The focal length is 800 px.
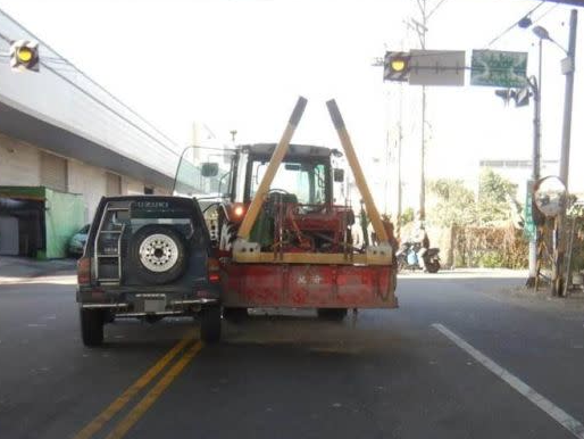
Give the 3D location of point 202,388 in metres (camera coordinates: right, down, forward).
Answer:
(-0.93, 1.75, 8.21)

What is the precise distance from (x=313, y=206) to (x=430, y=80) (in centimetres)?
1075

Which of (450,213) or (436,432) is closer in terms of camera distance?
(436,432)

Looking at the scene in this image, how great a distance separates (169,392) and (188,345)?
307 centimetres

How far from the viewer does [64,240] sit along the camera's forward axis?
3989cm

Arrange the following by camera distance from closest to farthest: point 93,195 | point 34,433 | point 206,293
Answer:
point 34,433 < point 206,293 < point 93,195

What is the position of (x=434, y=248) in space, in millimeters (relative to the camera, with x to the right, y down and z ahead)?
(6033, 1234, 33849)

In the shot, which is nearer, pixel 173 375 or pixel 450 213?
pixel 173 375

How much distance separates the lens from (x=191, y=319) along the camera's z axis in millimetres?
13979

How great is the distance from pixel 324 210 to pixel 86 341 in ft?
13.9

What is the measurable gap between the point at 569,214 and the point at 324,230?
11.6 metres

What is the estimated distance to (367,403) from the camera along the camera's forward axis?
301 inches

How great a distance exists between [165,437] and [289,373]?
2932mm

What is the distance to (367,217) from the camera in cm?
1227

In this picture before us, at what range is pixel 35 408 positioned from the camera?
23.7 ft

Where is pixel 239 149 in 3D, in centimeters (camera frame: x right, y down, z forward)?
(-91, -119, 1365)

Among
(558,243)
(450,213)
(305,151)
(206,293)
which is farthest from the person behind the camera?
(450,213)

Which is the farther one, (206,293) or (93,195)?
(93,195)

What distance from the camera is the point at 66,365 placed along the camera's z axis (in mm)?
9410

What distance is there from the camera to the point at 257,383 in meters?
8.47

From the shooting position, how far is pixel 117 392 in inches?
311

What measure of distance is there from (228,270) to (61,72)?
32397 mm

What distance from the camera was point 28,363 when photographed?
377 inches
